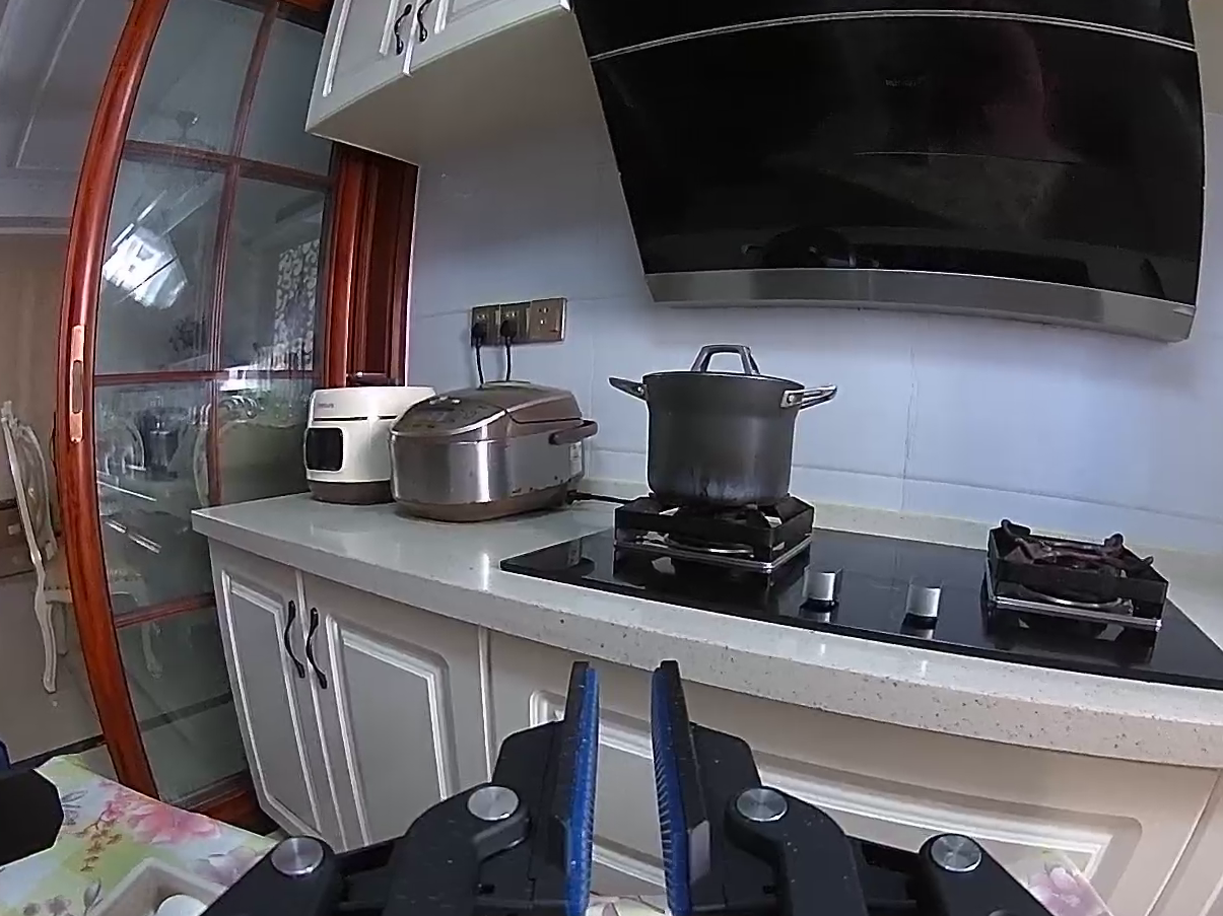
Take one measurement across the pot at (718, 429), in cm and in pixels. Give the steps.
Actual size: about 25.3 cm
Edge pixels: (648, 455), (835, 391)
Apparent size = sqrt((835 - 648)^2 + (455 - 391)^2) = 198 px
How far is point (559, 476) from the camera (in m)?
1.06
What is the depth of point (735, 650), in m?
0.49
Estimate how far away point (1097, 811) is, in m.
0.36
